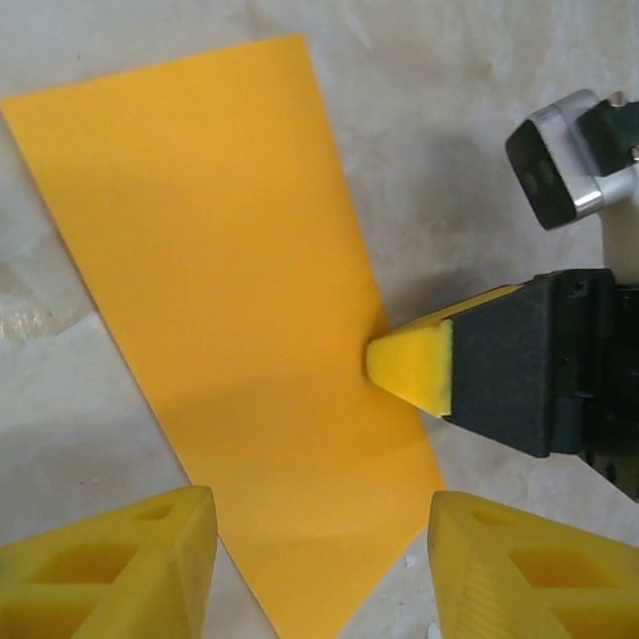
required fingertip move to reach the paper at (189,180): 4.0 cm left; 4.2 cm up; 9.1 cm forward
